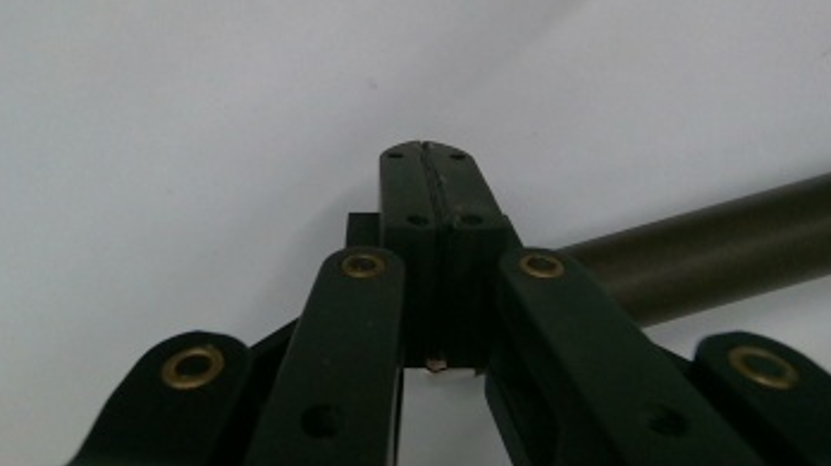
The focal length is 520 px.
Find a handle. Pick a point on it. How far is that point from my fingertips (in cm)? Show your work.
Where the fingertips would meet: pixel (433, 195), depth ~ 11.2 cm
Handle: pixel (741, 242), depth ~ 10.2 cm
Ahead = object depth - fingertip depth = 10.2 - 11.2 = -1.0 cm
Right of the fingertips ~ 6.0 cm
Down from the fingertips ~ 0.9 cm
Total distance = sqrt(ahead**2 + right**2 + down**2) = sqrt((-1.0)**2 + 6.0**2 + 0.9**2) = 6.1 cm
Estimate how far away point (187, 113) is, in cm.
13.9
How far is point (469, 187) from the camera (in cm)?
9.2
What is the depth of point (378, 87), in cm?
13.4
